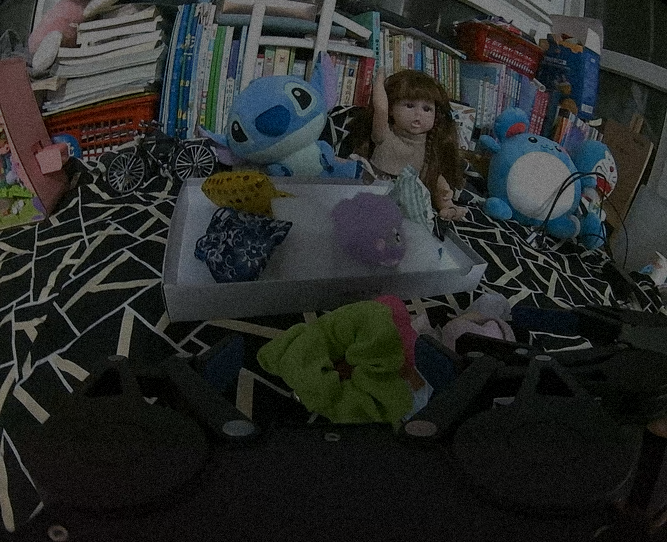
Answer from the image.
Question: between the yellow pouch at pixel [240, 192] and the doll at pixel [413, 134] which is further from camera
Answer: the doll

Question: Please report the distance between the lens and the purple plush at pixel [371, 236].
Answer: 24.8 centimeters

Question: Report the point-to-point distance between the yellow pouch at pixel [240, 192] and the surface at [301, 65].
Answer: 35.9 centimeters

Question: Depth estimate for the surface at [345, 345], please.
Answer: 16.6 centimeters

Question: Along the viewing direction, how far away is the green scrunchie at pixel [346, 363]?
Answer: 16.6 centimeters

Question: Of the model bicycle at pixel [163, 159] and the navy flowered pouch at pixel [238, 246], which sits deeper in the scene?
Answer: the model bicycle

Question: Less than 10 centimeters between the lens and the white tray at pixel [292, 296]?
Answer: no

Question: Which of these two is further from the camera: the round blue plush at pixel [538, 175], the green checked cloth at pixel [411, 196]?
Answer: the round blue plush

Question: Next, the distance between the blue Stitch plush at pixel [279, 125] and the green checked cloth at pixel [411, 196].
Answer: 19.2 centimeters

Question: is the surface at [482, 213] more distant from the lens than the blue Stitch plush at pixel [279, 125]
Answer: yes

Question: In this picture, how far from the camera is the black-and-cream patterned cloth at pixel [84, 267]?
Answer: 23.0 centimeters

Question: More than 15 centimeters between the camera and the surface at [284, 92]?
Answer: yes

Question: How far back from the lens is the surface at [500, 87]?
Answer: 53.9 centimeters

